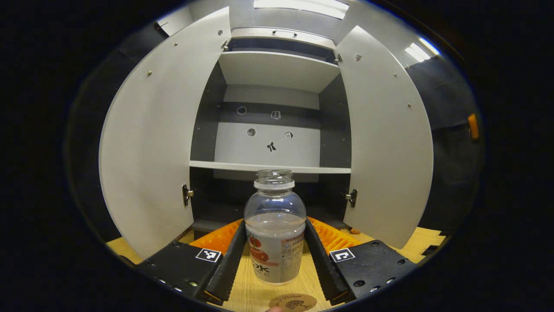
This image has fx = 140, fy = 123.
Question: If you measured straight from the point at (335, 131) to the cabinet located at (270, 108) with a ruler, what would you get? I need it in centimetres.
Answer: 30.7

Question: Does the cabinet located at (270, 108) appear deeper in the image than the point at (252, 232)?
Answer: yes

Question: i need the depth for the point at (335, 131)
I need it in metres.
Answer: 0.482

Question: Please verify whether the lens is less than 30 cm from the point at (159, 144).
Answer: yes

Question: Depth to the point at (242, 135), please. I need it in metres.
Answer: 0.581

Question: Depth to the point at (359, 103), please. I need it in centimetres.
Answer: 31.9

